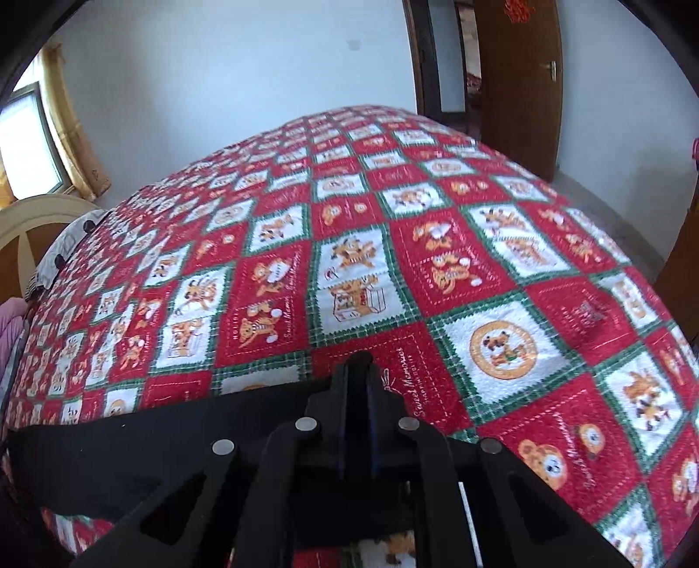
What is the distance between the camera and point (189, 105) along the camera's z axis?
4.055 ft

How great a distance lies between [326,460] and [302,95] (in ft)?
6.431

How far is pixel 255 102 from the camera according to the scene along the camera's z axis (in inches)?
54.16

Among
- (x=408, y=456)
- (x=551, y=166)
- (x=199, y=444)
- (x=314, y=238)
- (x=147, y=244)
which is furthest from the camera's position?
(x=551, y=166)

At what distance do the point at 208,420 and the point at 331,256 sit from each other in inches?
7.25

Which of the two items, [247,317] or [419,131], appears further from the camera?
[419,131]

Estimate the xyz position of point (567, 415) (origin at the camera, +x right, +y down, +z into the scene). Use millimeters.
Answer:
(130, 70, 110)

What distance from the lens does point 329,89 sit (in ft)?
4.663

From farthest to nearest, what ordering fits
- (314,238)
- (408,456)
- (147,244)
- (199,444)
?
1. (147,244)
2. (314,238)
3. (199,444)
4. (408,456)

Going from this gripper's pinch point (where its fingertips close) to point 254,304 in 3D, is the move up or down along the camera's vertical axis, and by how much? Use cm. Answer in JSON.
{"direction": "up", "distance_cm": 3.0}

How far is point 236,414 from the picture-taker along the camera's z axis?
15.1 cm

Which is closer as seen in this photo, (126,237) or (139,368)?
(139,368)

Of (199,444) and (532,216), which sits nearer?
(199,444)

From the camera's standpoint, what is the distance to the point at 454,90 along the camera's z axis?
2.315 meters

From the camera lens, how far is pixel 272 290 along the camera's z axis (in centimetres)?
24.8

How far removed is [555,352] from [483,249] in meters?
0.120

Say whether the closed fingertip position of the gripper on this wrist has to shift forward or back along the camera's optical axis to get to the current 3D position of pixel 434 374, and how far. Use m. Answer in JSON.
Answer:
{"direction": "forward", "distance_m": 0.032}

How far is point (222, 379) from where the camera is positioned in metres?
0.192

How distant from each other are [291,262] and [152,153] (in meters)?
2.018

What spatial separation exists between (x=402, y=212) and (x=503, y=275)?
0.138 m

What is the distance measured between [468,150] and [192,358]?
505 millimetres

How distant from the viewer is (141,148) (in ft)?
4.263

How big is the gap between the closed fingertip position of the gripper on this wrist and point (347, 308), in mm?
90

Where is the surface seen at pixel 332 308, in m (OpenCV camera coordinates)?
(-0.013, 0.009, 0.218)

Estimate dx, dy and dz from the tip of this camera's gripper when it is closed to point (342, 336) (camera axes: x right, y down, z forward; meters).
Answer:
(-0.006, -0.008, 0.069)

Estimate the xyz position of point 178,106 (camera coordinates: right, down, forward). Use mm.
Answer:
(-1151, -1290, 1207)

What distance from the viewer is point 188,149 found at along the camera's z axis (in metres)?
1.454
